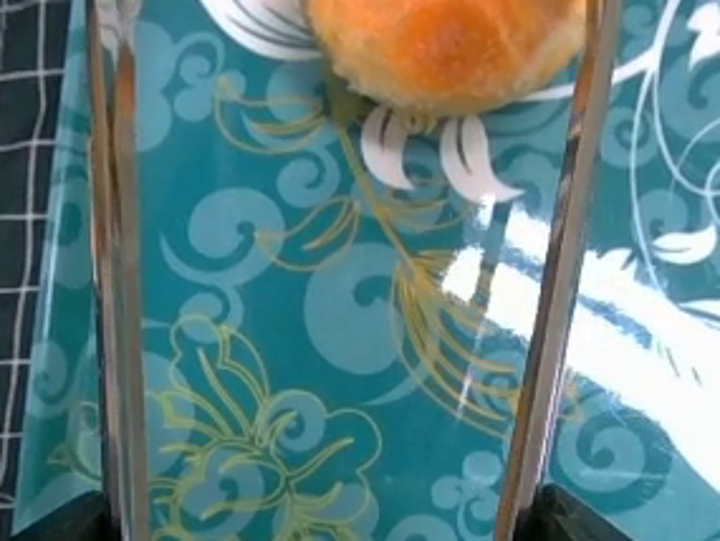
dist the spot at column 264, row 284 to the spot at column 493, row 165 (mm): 57
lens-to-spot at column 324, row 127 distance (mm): 227
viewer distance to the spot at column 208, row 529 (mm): 214
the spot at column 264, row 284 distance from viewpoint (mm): 222
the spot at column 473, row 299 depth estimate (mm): 221
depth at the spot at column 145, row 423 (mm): 217
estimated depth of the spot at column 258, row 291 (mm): 221
